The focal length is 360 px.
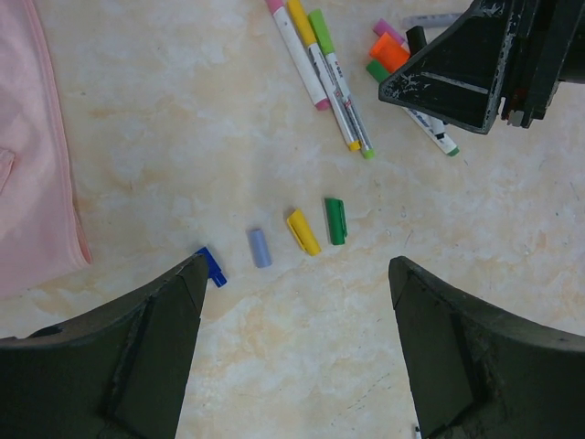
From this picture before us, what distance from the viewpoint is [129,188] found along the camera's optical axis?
27.3 cm

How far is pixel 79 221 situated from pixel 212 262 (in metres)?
0.10

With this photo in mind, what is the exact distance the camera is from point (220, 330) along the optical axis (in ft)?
0.94

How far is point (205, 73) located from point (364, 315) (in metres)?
0.25

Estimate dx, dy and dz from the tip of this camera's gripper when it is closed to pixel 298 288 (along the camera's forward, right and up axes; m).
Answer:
(0.158, 0.000, -0.040)

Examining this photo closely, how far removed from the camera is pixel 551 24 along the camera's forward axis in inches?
6.37

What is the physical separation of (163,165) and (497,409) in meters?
0.27

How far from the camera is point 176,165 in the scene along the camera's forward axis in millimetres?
284

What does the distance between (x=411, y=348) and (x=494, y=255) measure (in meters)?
0.30

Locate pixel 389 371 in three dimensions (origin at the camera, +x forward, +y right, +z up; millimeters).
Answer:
(328, 85, -140)

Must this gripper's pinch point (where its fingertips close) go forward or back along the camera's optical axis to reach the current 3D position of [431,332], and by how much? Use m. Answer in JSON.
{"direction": "back", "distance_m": 0.048}

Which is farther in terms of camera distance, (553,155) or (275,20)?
(553,155)

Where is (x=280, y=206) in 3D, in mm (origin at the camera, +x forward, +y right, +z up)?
(306, -15, 12)

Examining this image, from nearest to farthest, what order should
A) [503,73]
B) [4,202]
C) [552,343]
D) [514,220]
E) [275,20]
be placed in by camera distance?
1. [552,343]
2. [503,73]
3. [4,202]
4. [275,20]
5. [514,220]

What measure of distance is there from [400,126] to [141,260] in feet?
0.85

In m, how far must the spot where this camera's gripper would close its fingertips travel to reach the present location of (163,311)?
0.06

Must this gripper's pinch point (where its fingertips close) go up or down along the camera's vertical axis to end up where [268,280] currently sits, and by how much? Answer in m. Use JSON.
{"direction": "down", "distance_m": 0.031}

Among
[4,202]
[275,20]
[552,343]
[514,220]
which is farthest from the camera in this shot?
[514,220]

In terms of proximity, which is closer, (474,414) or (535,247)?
(474,414)

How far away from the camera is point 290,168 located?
310 millimetres

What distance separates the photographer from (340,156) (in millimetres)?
324

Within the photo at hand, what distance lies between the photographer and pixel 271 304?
0.984 feet

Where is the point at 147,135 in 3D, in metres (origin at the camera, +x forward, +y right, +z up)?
(0.279, -0.117, 0.066)

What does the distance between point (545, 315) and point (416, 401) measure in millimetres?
356

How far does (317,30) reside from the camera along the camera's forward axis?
0.31 meters

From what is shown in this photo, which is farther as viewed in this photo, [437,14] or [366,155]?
[437,14]

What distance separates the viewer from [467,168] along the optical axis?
36.4 cm
